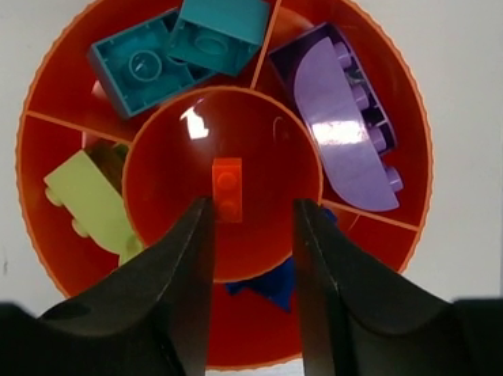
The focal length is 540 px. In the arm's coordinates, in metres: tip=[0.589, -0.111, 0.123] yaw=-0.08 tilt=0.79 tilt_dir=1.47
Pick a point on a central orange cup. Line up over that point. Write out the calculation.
Central orange cup: pixel (212, 122)
Going straight down, the gripper lands at: (251, 184)
Offset right in the image ≈ -0.014 m
Offset up in the image ≈ 0.021 m
Image right, in the arm's axes = (cos(yaw), sin(yaw)) = (cos(-0.08), sin(-0.08)) = (0.997, -0.080)
Image up, in the arm's axes = (-sin(yaw), cos(yaw)) = (0.080, 0.997)
Move = offset right · image right + offset up · image up = -0.014 · (0.997, -0.080) + 0.021 · (0.080, 0.997) = (-0.012, 0.022) m
Goal = tip + move = (0.589, -0.111) + (-0.012, 0.022) = (0.577, -0.089) m
Distance to move = √((-0.012)² + 0.022²) = 0.025 m
Lined up before moving (within 0.02 m)? 0.025 ≥ 0.02, so no
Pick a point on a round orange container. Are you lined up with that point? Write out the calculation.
Round orange container: pixel (242, 118)
Going straight down, the gripper lands at: (251, 184)
Offset right in the image ≈ -0.004 m
Offset up in the image ≈ 0.022 m
Image right, in the arm's axes = (cos(yaw), sin(yaw)) = (cos(-0.08), sin(-0.08)) = (0.997, -0.080)
Image up, in the arm's axes = (-sin(yaw), cos(yaw)) = (0.080, 0.997)
Move = offset right · image right + offset up · image up = -0.004 · (0.997, -0.080) + 0.022 · (0.080, 0.997) = (-0.002, 0.022) m
Goal = tip + move = (0.589, -0.111) + (-0.002, 0.022) = (0.587, -0.089) m
Distance to move = √((-0.002)² + 0.022²) = 0.022 m
Lined up (within 0.02 m)? 0.022 ≥ 0.02, so no
